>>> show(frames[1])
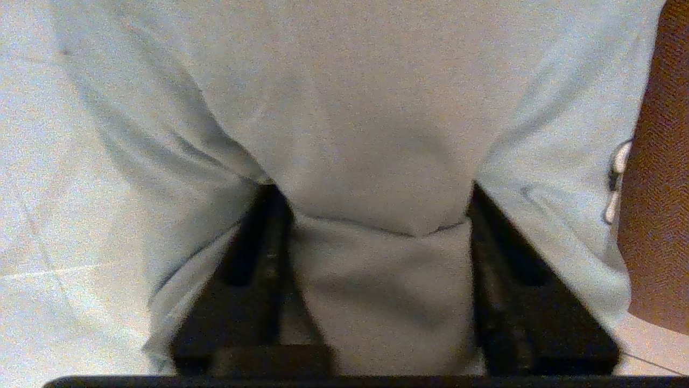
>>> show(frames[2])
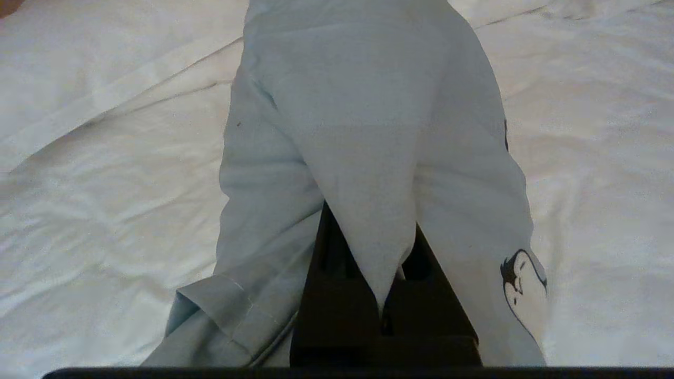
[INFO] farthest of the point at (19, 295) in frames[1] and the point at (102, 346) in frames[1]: The point at (102, 346) in frames[1].
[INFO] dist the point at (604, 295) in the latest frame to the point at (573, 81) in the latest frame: 0.514 m.
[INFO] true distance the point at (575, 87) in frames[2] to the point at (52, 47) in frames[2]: 1.127 m.
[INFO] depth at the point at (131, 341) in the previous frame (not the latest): 0.186 m.
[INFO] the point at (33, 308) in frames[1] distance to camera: 0.161 m.
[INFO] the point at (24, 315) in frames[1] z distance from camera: 0.160 m.
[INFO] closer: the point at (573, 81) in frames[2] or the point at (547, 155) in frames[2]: The point at (547, 155) in frames[2].
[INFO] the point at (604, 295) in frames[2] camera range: 0.464 m.
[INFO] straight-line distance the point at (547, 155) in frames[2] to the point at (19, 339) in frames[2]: 0.936 m.
